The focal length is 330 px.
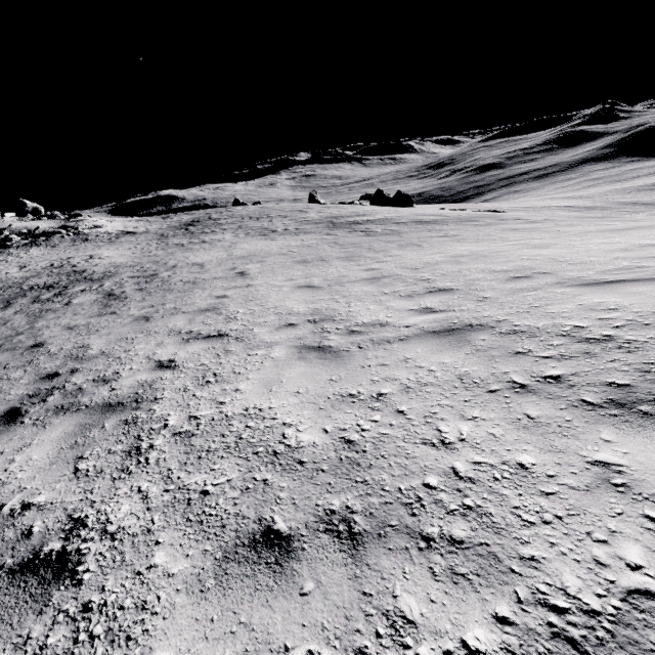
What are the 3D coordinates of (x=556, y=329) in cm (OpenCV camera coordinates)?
(229, 2, 328)

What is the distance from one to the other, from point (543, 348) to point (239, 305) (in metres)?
6.17

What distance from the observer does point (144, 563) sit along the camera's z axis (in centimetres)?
176

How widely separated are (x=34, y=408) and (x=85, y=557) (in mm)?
3620

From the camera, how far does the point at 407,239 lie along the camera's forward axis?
13656mm

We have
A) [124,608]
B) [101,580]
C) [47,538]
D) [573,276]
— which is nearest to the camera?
[124,608]

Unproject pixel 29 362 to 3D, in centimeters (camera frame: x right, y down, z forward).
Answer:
(-599, 71, 657)

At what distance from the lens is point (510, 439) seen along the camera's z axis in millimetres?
2018

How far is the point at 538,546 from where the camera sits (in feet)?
4.52

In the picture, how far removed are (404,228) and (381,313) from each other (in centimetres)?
1288

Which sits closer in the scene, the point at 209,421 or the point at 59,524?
the point at 59,524

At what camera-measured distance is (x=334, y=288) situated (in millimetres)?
7727

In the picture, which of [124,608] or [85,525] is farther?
[85,525]

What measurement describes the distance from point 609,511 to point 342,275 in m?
7.89

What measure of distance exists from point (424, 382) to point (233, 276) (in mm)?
9794

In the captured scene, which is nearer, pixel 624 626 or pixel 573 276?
pixel 624 626

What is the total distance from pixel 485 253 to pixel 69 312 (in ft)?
42.8

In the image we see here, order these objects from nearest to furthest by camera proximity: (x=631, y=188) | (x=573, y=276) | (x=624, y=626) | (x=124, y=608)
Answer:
1. (x=624, y=626)
2. (x=124, y=608)
3. (x=573, y=276)
4. (x=631, y=188)

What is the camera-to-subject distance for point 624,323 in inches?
119

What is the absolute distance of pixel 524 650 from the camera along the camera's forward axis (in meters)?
1.08

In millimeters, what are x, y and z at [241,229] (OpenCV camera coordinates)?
(-7274, -8221, 27547)

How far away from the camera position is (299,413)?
282cm

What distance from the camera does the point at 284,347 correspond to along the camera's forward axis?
4.77 meters
